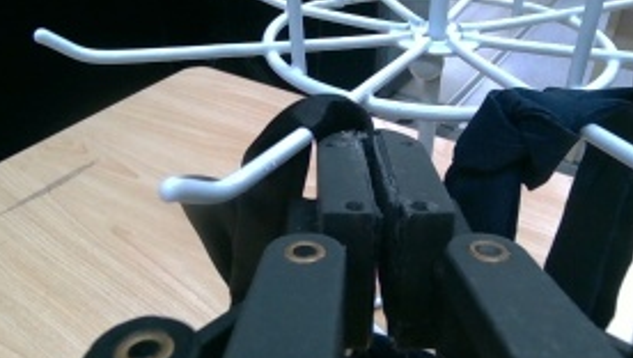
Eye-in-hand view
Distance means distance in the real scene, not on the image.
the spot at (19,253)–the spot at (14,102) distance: 87.4 cm.
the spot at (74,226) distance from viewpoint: 38.5 cm.
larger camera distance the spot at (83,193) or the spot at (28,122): The spot at (28,122).
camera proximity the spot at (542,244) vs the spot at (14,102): The spot at (542,244).
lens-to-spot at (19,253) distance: 36.4 cm.
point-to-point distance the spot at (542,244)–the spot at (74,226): 34.4 cm.
